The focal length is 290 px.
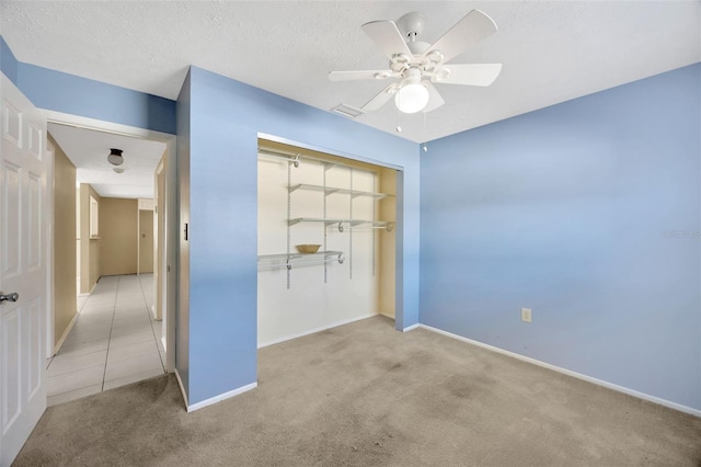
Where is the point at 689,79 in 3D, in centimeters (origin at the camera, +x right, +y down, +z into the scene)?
(233, -106, 200)

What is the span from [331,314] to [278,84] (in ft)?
8.83

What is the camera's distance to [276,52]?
6.15 feet

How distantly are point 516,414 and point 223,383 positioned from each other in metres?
2.11

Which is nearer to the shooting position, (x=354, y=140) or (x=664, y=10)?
(x=664, y=10)

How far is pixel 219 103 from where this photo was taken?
214cm

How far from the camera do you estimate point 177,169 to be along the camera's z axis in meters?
2.49

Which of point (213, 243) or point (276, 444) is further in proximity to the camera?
point (213, 243)

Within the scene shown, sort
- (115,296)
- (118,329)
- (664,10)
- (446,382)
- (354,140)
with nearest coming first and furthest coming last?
(664,10), (446,382), (354,140), (118,329), (115,296)

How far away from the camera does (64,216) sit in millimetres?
3438

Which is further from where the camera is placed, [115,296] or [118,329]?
[115,296]

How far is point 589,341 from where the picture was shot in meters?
2.45

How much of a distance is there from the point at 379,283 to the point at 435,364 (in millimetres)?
1731

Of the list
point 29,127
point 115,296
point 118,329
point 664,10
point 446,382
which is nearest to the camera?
point 664,10

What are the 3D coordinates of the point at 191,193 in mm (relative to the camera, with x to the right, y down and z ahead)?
(-1112, -279, 2027)

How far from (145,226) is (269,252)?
24.5ft

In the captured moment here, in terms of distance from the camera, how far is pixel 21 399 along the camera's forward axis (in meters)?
1.70

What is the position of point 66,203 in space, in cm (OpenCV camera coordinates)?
(-352, -37, 360)

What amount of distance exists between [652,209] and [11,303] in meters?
4.14

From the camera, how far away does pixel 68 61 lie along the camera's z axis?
1.94 m

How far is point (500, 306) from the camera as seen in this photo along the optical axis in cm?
302

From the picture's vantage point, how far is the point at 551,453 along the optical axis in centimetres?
168

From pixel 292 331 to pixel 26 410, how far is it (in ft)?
6.86
